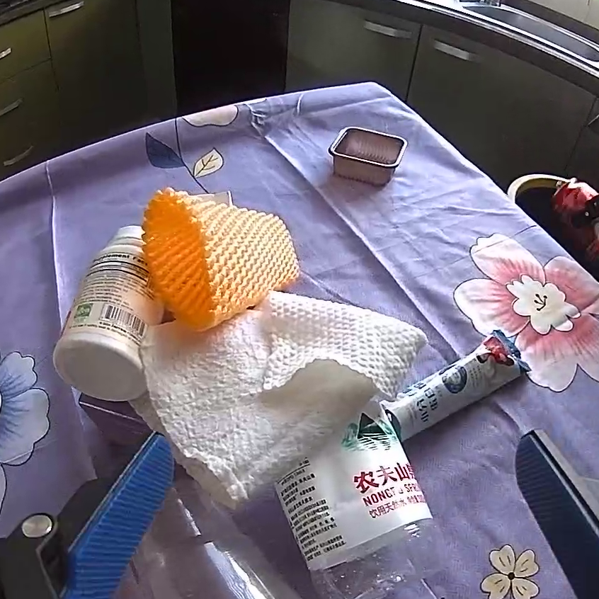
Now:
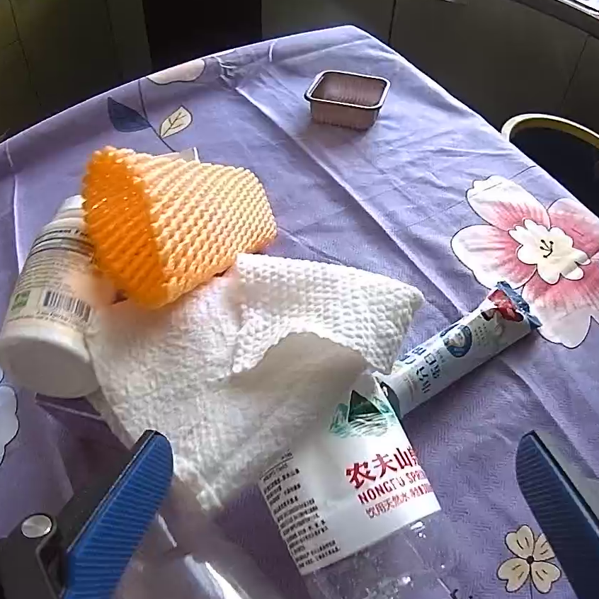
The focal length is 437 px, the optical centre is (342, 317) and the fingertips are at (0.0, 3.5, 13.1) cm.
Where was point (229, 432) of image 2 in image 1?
[258, 438]
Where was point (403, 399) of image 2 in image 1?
[404, 426]
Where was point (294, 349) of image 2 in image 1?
[317, 373]
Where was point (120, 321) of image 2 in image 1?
[167, 339]
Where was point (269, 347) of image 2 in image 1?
[296, 370]
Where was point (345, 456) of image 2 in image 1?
[354, 465]
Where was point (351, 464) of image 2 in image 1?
[358, 473]
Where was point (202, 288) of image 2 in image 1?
[238, 318]
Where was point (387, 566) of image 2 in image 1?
[385, 561]
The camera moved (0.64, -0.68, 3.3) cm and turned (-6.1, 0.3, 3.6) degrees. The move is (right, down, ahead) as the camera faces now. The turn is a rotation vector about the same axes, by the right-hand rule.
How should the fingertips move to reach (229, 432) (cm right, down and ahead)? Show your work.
In image 1: (258, 438)
Lens distortion: small
With the camera's turn undone = (258, 438) rotated by (6.1, -0.3, -3.6) degrees = (264, 394)
Disparity in y = 394 - 432 = -38 px
Pixels from centre = 394 - 317 = 77 px
Depth = (focal length * move down - pixels from centre * move ahead) / disparity = (437 * (-0.68) - 77 * 3.3) / (-38) = (-297.16 - 254.1) / (-38) = -551.26 / (-38) = 14.5 cm
Right of the camera ~ -4.0 cm
Down from the camera ~ 4.0 cm
Offset = (right, down, depth) - fingertips = (-4.0, 4.0, 14.5) - (0.0, 3.5, 13.1) = (-4.0, 0.5, 1.4) cm
Between the fingers? maybe
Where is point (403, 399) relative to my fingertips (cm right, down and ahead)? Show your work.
In image 1: (404, 426)
Lens distortion: small
With the camera's turn undone = (404, 426) rotated by (6.1, -0.3, -3.6) degrees = (406, 374)
Disparity in y = 374 - 399 = -25 px
Pixels from centre = 374 - 317 = 57 px
Depth = (focal length * move down - pixels from centre * move ahead) / disparity = (437 * (-0.68) - 57 * 3.3) / (-25) = (-297.16 - 188.1) / (-25) = -485.26 / (-25) = 19.4 cm
Right of the camera = (x - centre x) * depth / focal length = (403 - 342) * 19.4 / 437 = 2.7 cm
Down from the camera = (y - centre y) * depth / focal length = (399 - 317) * 19.4 / 437 = 3.6 cm
Offset = (right, down, depth) - fingertips = (2.7, 3.6, 19.4) - (0.0, 3.5, 13.1) = (2.7, 0.1, 6.3) cm
Between the fingers? no
